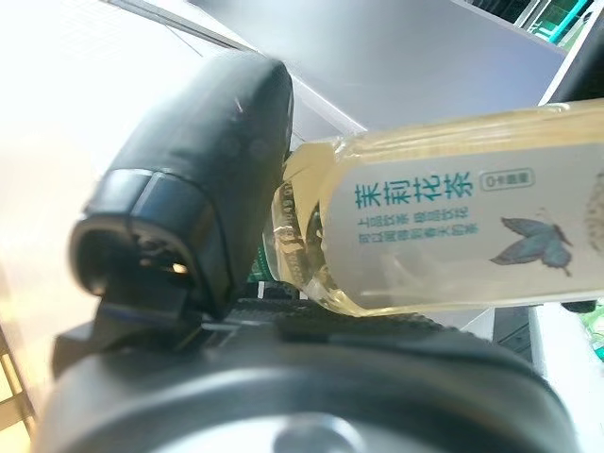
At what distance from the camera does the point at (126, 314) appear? ~2 inches
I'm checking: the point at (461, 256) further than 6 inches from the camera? No
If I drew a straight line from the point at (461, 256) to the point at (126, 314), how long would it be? ~3 inches
